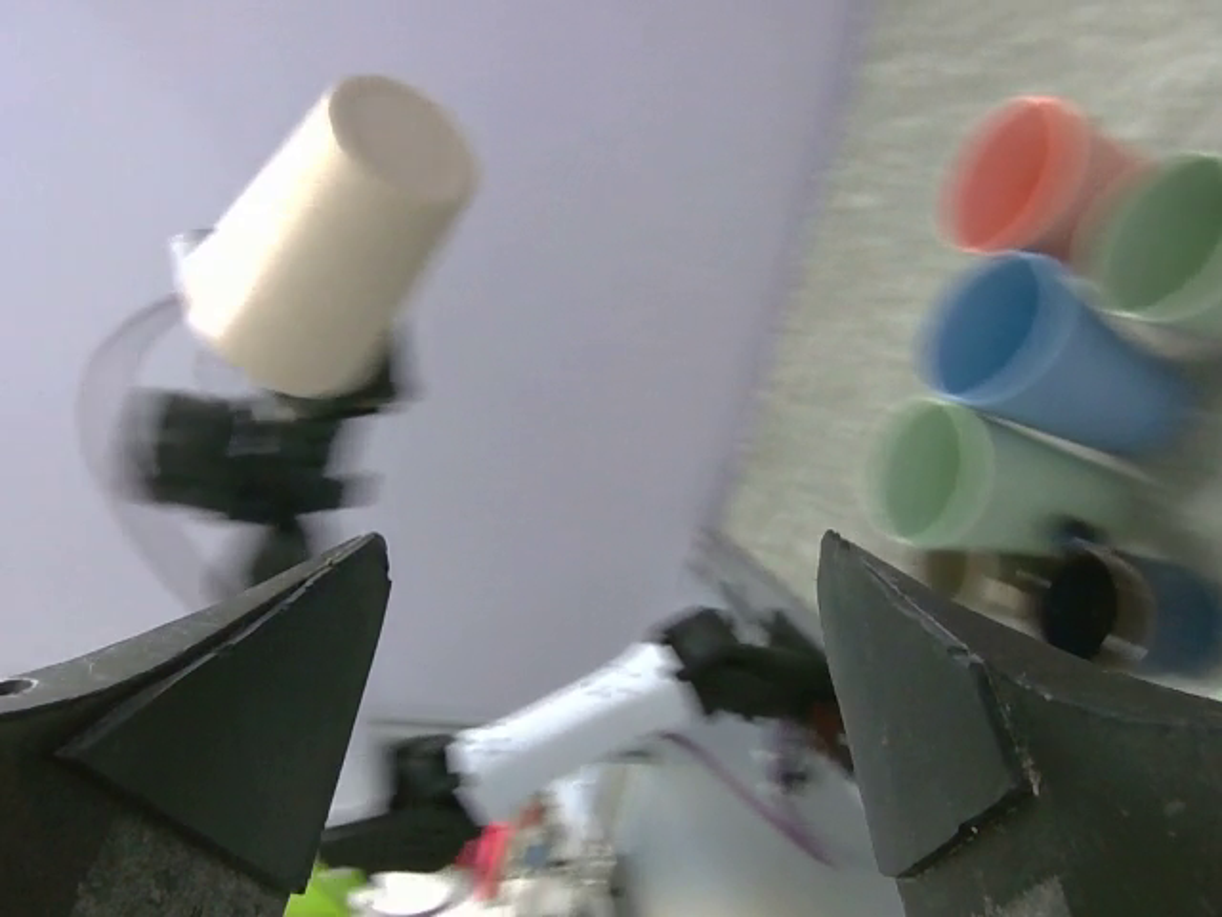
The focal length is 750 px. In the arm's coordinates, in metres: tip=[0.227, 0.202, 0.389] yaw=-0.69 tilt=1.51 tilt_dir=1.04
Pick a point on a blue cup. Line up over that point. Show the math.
Blue cup: at (1016, 348)
Going straight down, the gripper lands: right of the image
Gap right in the image ≈ -0.103 m
Gap up in the image ≈ 0.211 m
Image right, in the arm's axes = (cos(yaw), sin(yaw)) = (cos(-0.69), sin(-0.69)) = (0.771, -0.637)
Image up, in the arm's axes = (-sin(yaw), cos(yaw)) = (0.637, 0.771)
Move = gap right × image right + gap up × image up = -0.103 × (0.771, -0.637) + 0.211 × (0.637, 0.771) = (0.055, 0.228) m
Goal = tip + move = (0.227, 0.202) + (0.055, 0.228) = (0.282, 0.430) m
Distance to move = √(0.055² + 0.228²) = 0.235 m
Lined up before moving (within 0.02 m)? 0.235 ≥ 0.02, so no
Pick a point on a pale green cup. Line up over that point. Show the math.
Pale green cup: at (999, 486)
Going straight down, the gripper lands: right of the image
Gap right in the image ≈ -0.120 m
Gap up in the image ≈ 0.125 m
Image right, in the arm's axes = (cos(yaw), sin(yaw)) = (cos(-0.69), sin(-0.69)) = (0.771, -0.637)
Image up, in the arm's axes = (-sin(yaw), cos(yaw)) = (0.637, 0.771)
Move = gap right × image right + gap up × image up = -0.120 × (0.771, -0.637) + 0.125 × (0.637, 0.771) = (-0.013, 0.173) m
Goal = tip + move = (0.227, 0.202) + (-0.013, 0.173) = (0.214, 0.375) m
Distance to move = √((-0.013)² + 0.173²) = 0.173 m
Lined up before moving (within 0.02 m)? 0.173 ≥ 0.02, so no
